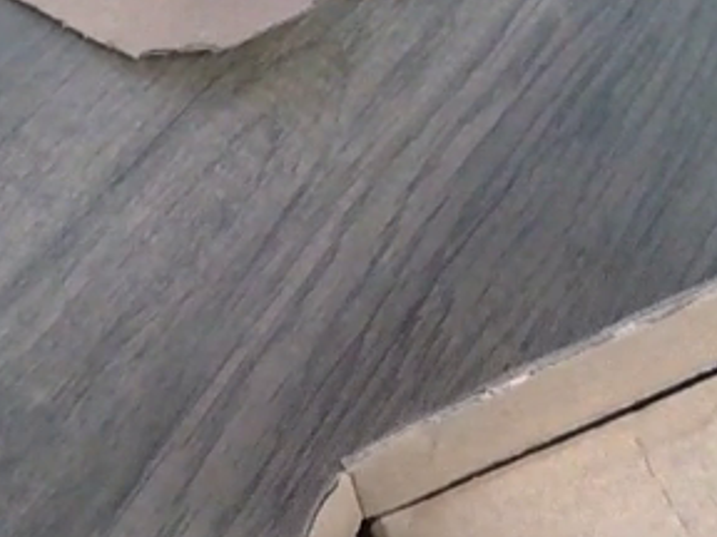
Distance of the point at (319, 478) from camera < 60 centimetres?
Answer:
Yes
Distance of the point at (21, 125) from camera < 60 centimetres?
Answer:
Yes
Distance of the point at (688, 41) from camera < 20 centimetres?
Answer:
No
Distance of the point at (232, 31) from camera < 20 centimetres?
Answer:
No
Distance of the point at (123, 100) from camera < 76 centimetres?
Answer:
Yes
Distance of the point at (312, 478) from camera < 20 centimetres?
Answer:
No
